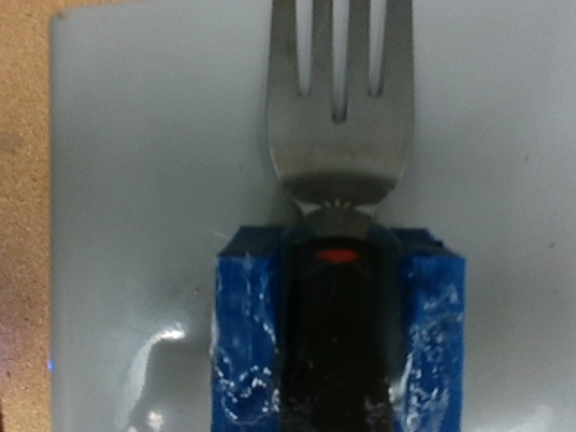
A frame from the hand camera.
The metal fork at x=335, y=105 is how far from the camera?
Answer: Depth: 16.1 centimeters.
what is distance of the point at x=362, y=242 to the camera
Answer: 12.4 centimeters or so.
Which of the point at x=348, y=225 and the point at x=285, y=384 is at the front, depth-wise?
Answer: The point at x=285, y=384 is in front.
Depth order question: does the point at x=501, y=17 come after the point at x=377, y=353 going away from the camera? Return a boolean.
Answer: True
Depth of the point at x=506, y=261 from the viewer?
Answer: Estimated at 15.0 centimeters.
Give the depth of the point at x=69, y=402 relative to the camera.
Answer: Maybe 15.1 centimeters.
